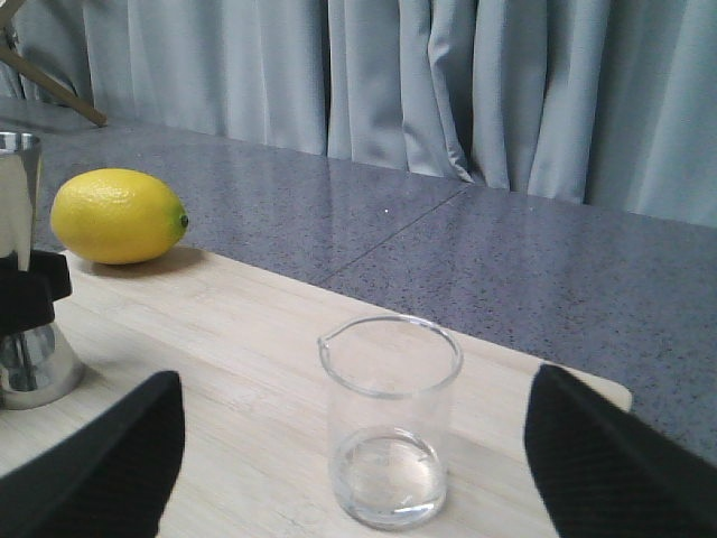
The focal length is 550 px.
[request] In the direction the gripper is pointing, how far off is the yellow lemon seen at (x=115, y=215)?
[reply] About 232 millimeters.
[request] left/right distance from the fingertips to the yellow lemon seen at (x=115, y=215)
[reply] 150 millimeters left.
